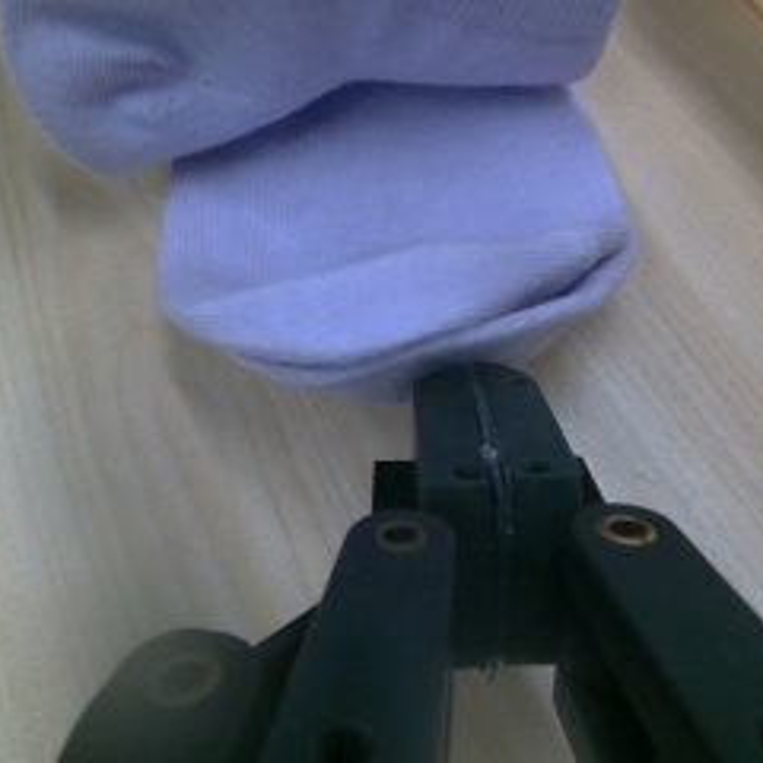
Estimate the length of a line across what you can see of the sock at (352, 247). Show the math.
Physical size ≈ 7.2 cm
Opposite edges: (162, 304), (608, 173)
Apparent size = √((608 − 162)² + (304 − 173)²) = 465 px
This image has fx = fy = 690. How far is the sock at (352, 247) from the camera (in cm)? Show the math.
Depth = focal length × physical size / apparent size = 690 × 7.2 / 465 = 10.7 cm
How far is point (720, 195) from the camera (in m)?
0.13
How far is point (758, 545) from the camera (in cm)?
11.1
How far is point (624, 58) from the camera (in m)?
0.15
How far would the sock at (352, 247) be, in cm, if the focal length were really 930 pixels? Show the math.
Depth = focal length × physical size / apparent size = 930 × 7.2 / 465 = 14.4 cm
